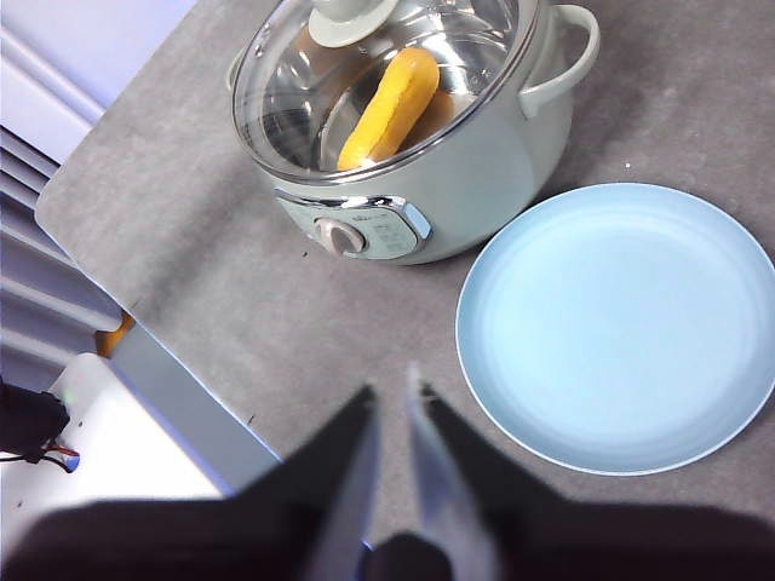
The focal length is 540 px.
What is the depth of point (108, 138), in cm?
75.2
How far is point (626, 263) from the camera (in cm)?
38.3
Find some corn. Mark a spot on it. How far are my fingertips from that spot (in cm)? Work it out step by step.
Where the fingertips would meet: at (396, 394), depth ≈ 13.4 cm
Corn: at (390, 108), depth ≈ 43.0 cm
Ahead = object depth − fingertip depth = 43.0 − 13.4 = 29.6 cm
Right of the fingertips ≈ -0.5 cm
Down from the fingertips ≈ -16.8 cm
Straight-line distance = √(ahead² + right² + down²) = √(29.6² + (-0.5)² + (-16.8)²) = 34.0 cm
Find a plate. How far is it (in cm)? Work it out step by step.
Pixel: (618, 327)
Opposite edges: (615, 183), (615, 475)
Span in the image = 475 − 183 = 292 px
True span ≈ 19.9 cm
Depth = focal length × true span ÷ span in the image = 540 × 19.9 ÷ 292 = 36.8 cm
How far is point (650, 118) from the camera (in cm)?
43.0
